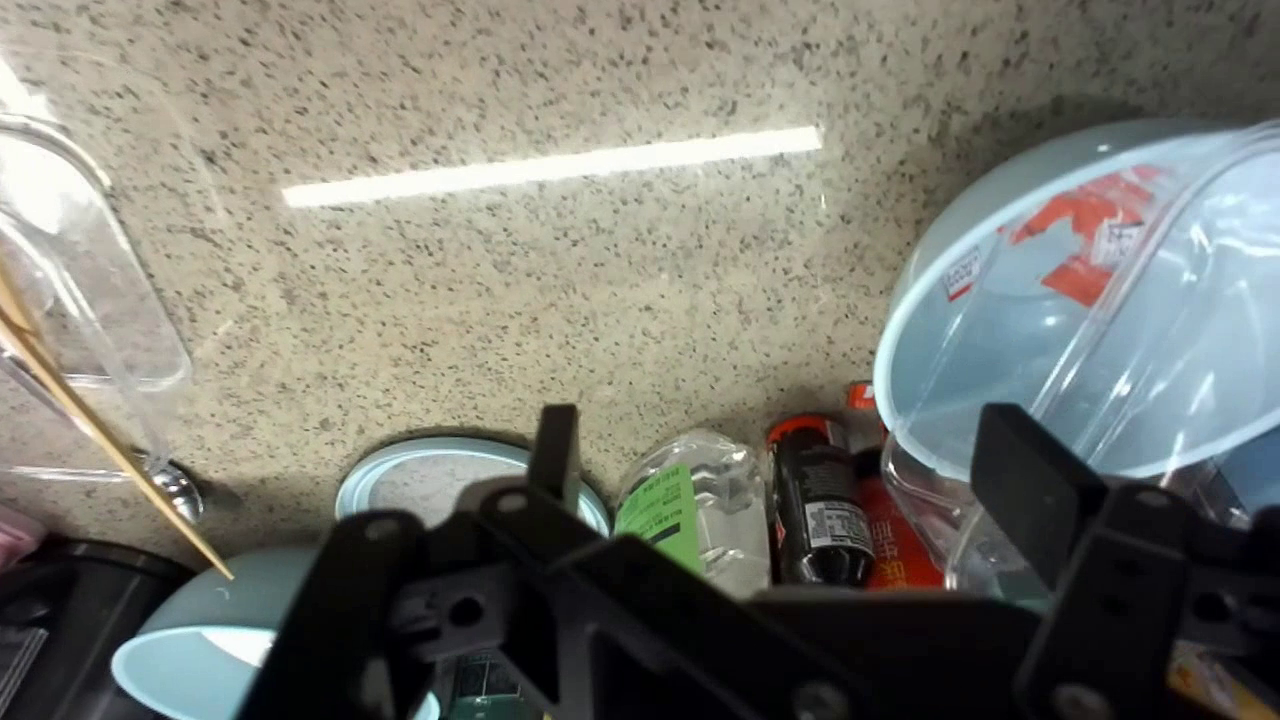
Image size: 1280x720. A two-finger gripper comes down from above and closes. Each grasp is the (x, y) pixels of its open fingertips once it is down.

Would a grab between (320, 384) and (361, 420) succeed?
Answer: No

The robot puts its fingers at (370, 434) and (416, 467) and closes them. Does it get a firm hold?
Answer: Yes

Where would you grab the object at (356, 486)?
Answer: [[390, 430], [423, 462]]

